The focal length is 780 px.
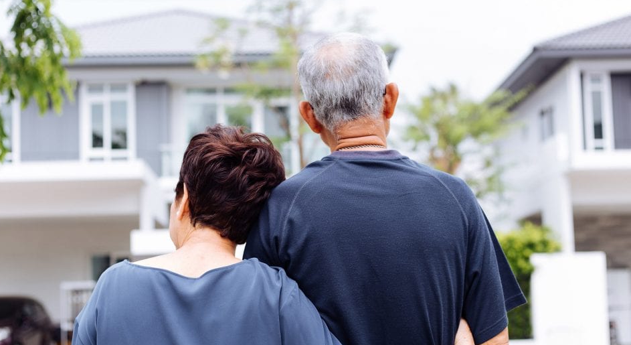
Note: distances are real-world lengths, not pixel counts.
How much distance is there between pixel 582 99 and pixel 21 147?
1129cm

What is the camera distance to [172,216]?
7.03ft

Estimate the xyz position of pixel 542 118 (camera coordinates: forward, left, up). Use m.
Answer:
(17.33, -5.05, 1.19)

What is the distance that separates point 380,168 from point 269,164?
0.29 m

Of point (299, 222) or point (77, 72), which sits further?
point (77, 72)

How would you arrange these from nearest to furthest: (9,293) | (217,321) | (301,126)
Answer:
(217,321) < (301,126) < (9,293)

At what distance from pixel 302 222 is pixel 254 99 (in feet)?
43.2

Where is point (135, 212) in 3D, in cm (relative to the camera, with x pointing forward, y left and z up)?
(1412, 325, -72)

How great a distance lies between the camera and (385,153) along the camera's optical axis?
2096 mm

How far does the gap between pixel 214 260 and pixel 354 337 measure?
15.9 inches

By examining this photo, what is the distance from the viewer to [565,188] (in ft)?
46.1

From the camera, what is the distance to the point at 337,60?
81.1 inches

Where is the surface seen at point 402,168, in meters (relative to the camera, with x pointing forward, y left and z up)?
(2.06, -0.23, 0.01)

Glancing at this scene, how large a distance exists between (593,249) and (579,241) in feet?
1.12

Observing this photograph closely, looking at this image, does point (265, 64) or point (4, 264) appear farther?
point (4, 264)

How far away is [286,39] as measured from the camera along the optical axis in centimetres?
1443

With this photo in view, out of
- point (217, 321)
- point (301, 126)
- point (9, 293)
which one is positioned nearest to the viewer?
point (217, 321)

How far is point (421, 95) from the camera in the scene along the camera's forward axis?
54.1 feet

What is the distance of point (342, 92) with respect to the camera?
2056 mm

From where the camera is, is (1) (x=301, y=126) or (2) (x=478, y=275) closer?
(2) (x=478, y=275)

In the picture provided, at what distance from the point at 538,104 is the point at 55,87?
13.8 m

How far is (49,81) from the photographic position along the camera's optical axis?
535 cm

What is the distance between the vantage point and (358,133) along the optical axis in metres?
2.11
